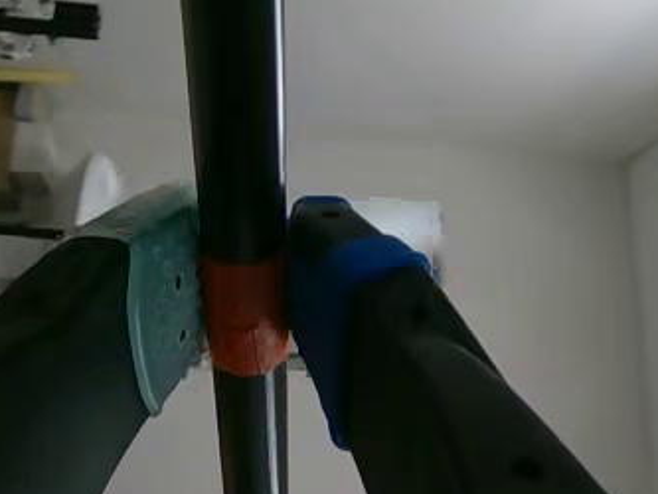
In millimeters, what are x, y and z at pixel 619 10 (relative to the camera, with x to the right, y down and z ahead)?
(726, -591, 1901)

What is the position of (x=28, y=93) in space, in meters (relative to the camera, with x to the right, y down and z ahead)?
(-0.965, -0.492, 2.440)

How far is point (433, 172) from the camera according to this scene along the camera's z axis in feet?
9.250

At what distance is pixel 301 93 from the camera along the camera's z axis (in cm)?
247.4

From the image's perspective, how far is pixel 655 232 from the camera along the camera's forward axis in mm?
2712

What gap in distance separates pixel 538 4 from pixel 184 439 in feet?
5.547

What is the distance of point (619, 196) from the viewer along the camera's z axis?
2.945 meters

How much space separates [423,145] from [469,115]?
0.280 meters

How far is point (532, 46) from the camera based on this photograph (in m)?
2.101

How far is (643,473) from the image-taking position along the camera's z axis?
2823 millimetres

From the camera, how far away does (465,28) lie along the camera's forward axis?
203.4 centimetres

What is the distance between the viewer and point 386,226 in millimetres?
2766

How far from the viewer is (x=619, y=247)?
114.90 inches

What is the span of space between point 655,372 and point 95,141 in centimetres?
207.7

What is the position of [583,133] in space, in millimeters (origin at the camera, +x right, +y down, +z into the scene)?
(883, -396, 2672)
